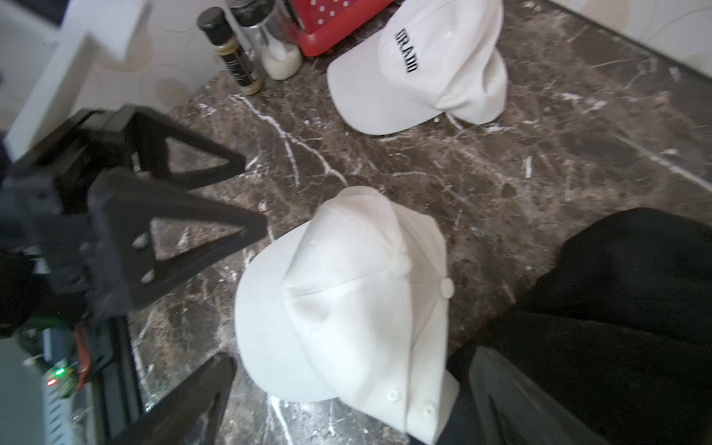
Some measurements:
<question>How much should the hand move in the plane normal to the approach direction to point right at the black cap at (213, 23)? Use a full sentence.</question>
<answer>The in-plane displacement from the gripper axis to the black cap at (213, 23) amounts to 19.1 centimeters to the left and 15.9 centimeters up.</answer>
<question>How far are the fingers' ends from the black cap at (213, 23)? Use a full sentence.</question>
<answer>The black cap at (213, 23) is located 42.2 centimeters from the end effector's fingertips.</answer>
